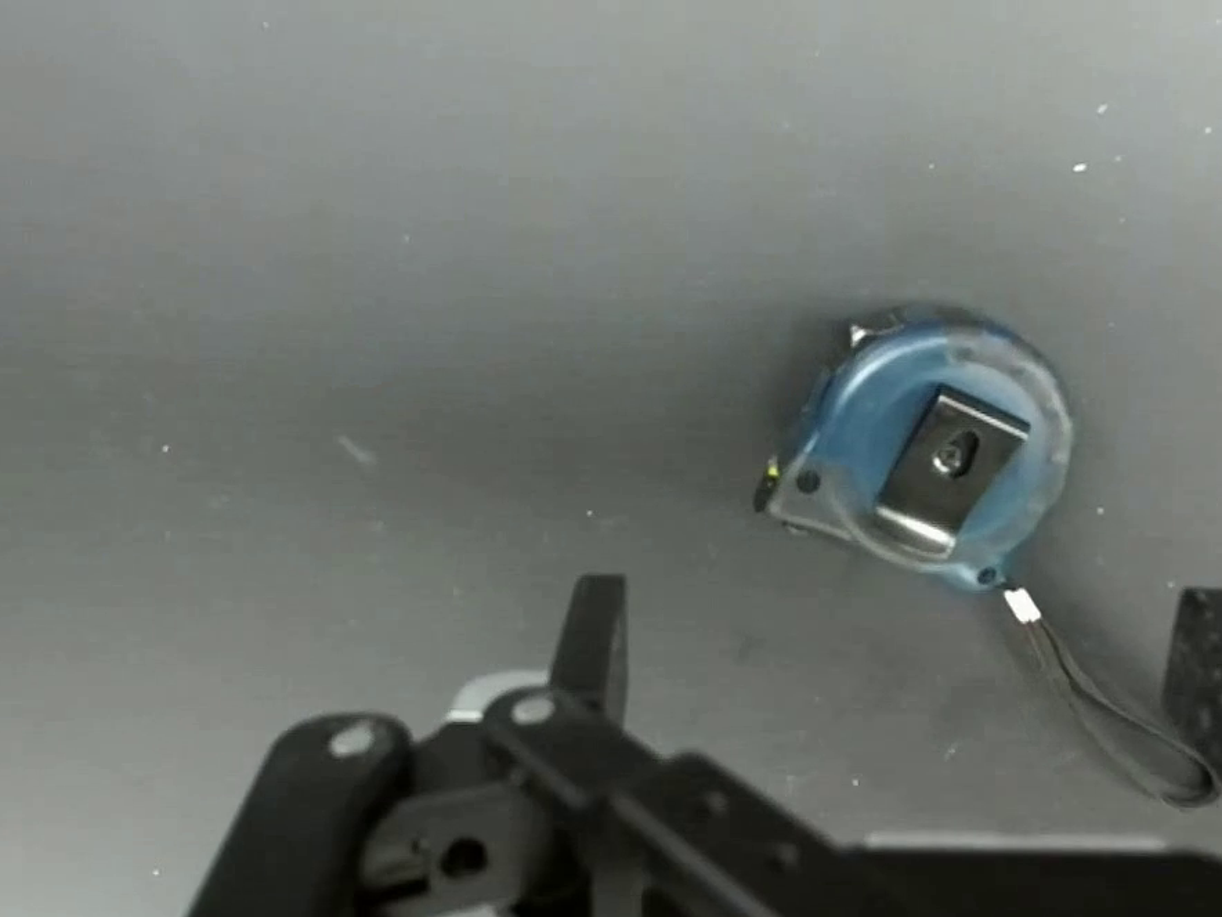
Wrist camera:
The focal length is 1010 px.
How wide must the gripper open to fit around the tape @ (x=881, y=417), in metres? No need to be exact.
The tape @ (x=881, y=417): about 0.06m.
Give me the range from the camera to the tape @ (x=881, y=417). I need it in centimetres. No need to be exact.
That's 22cm.
